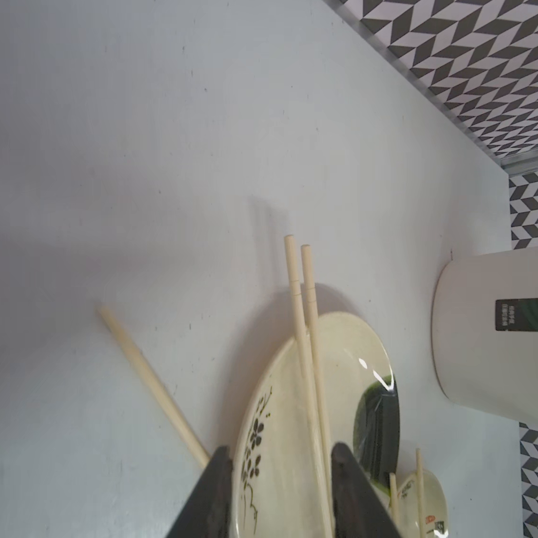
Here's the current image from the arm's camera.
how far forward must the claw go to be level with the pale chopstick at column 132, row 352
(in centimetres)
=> 4.4
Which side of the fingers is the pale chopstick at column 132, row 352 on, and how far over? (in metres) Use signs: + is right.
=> -0.057
